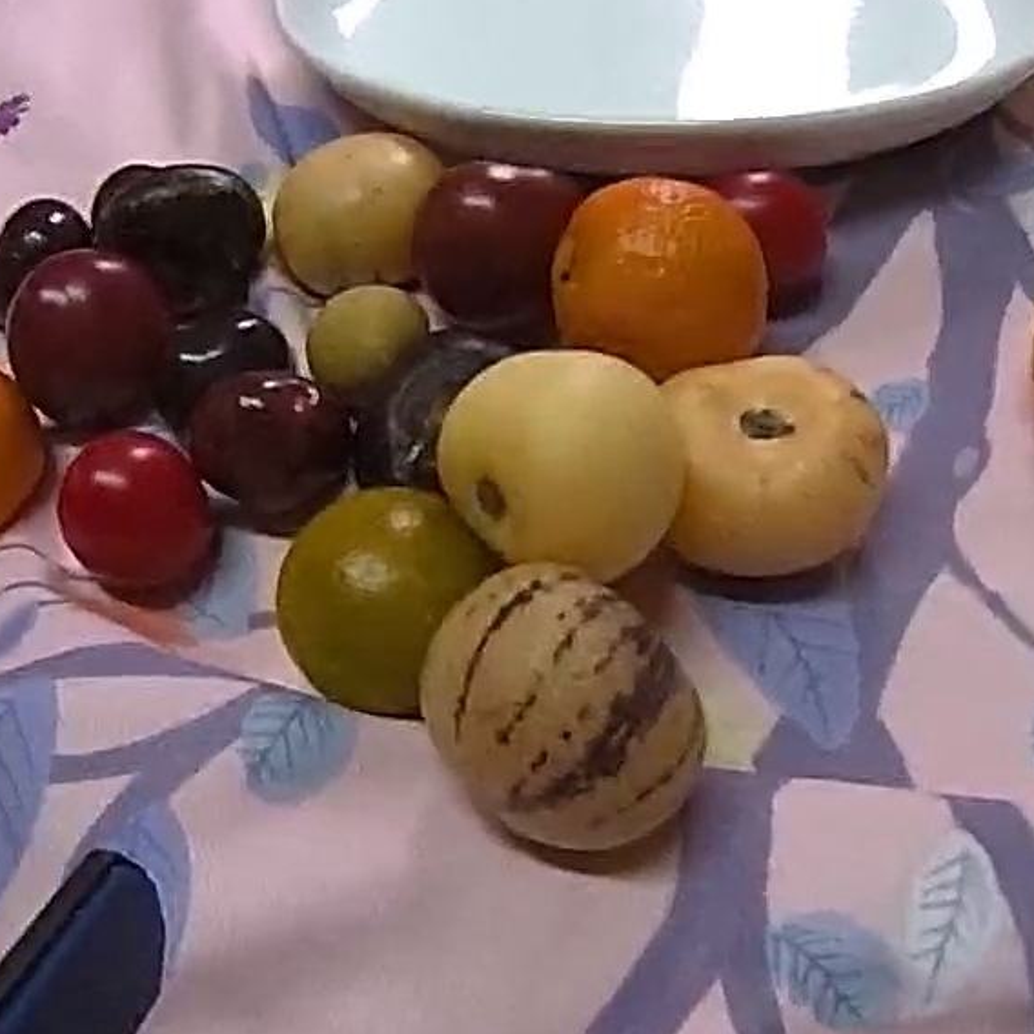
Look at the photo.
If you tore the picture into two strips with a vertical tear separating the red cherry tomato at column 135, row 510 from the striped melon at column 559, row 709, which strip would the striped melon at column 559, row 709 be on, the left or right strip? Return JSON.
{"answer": "right"}
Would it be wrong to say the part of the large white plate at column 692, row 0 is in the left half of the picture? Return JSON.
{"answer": "yes"}
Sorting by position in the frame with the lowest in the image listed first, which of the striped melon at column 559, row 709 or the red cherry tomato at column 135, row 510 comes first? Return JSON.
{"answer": "the striped melon"}
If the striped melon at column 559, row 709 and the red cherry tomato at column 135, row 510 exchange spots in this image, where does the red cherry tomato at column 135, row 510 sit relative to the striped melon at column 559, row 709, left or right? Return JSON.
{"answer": "right"}
